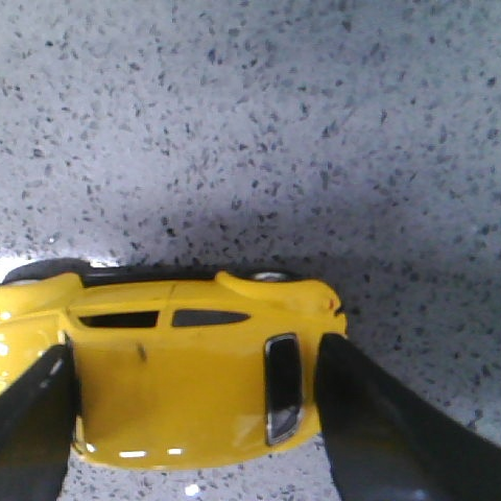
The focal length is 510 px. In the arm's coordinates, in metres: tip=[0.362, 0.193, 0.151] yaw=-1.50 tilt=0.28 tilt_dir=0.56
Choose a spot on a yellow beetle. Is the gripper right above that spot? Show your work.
Yellow beetle: pixel (196, 362)
Spot straight below the gripper: (205, 379)
Error right in the image ≈ -0.001 m
Error up in the image ≈ 0.006 m
Image right, in the arm's axes = (cos(yaw), sin(yaw)) = (cos(-1.50), sin(-1.50)) = (0.071, -0.997)
Image up, in the arm's axes = (-sin(yaw), cos(yaw)) = (0.997, 0.071)
Move = error right * image right + error up * image up = -0.001 * (0.071, -0.997) + 0.006 * (0.997, 0.071) = (0.006, 0.001) m
New position = tip + move = (0.362, 0.193) + (0.006, 0.001) = (0.368, 0.194) m
Length of the move = sqrt(0.006^2 + 0.001^2) = 0.006 m
Lined up (within 0.02 m)? 0.006 < 0.02, so yes
